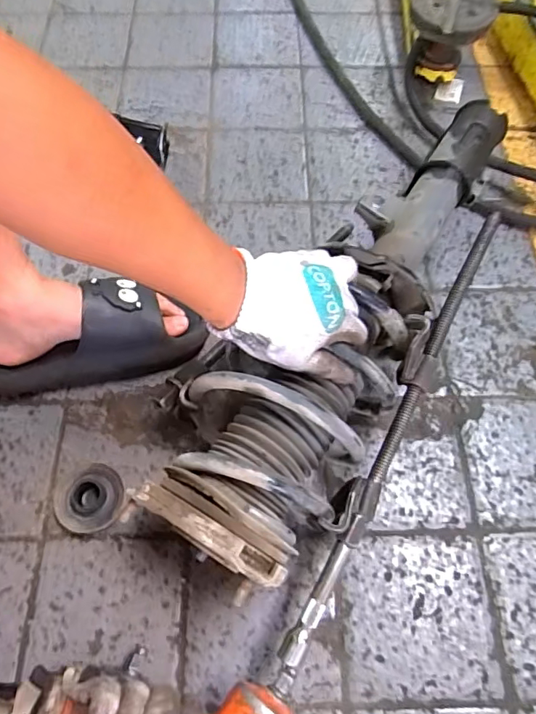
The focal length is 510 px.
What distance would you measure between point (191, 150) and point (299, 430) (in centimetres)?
54.1

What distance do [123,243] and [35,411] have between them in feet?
1.189

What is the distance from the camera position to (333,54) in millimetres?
898

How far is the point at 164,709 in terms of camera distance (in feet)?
1.203

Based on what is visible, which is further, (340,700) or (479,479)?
(479,479)

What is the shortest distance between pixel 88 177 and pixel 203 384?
22.9 cm

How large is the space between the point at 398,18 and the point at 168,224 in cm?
86.9

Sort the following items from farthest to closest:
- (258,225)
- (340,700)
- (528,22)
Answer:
(528,22)
(258,225)
(340,700)

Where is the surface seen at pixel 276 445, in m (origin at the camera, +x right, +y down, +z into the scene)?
(0.007, 0.077, 0.444)

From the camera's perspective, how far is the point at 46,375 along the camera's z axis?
0.598 metres

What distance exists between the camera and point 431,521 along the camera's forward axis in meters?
0.553

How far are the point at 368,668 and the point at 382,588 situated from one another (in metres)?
0.073

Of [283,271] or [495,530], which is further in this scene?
[495,530]

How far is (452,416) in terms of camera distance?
0.609 metres

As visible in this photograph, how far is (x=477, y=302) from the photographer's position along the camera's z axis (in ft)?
2.217

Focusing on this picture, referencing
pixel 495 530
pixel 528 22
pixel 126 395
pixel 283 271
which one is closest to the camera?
pixel 283 271

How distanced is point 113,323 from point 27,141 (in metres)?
0.332

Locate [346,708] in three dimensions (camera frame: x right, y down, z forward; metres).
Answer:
(0.073, 0.330, 0.478)

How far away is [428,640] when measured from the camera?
1.646 feet

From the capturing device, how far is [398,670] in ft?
1.611

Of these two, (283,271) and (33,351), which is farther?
(33,351)

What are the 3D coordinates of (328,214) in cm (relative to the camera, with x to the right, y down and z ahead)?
(8.8, -20.6, 73.7)

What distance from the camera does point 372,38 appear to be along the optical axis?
906 millimetres
